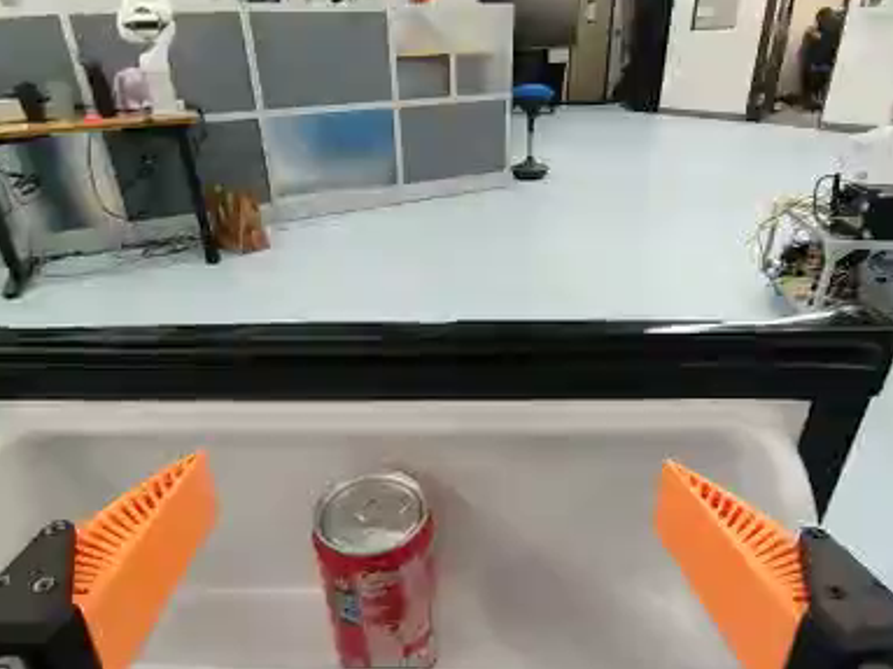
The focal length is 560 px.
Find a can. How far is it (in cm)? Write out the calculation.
Location: (376, 527)
Edge pixels: (370, 475), (378, 668)
Apparent span = √((378 - 370)² + (668 - 475)²) = 193 px
Actual span ≈ 9.1 cm
Depth = focal length · actual span / apparent span = 560 · 9.1 / 193 = 26.4 cm
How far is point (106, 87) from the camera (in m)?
2.732
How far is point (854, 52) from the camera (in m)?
5.825
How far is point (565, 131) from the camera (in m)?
6.876
